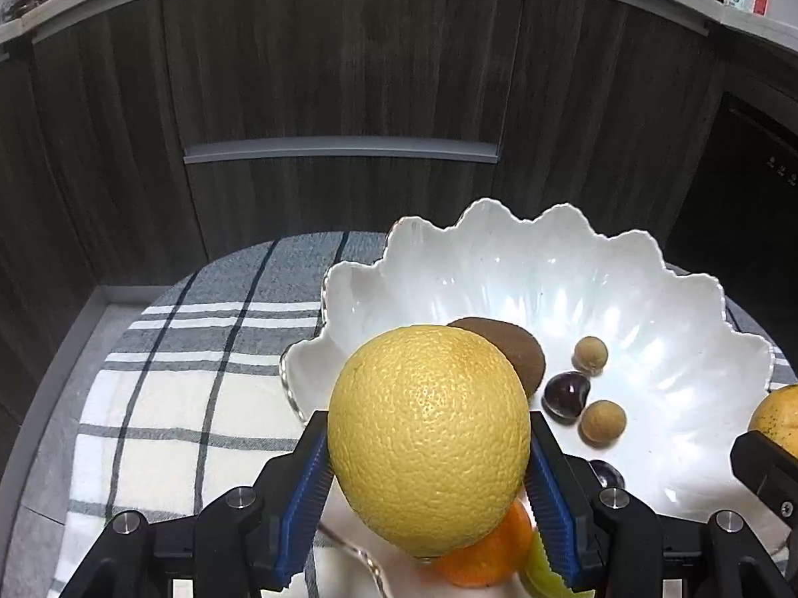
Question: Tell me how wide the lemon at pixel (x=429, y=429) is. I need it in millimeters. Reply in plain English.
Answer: About 50 mm, judging by the image.

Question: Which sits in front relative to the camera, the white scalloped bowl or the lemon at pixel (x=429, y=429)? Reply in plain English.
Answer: The lemon is closest.

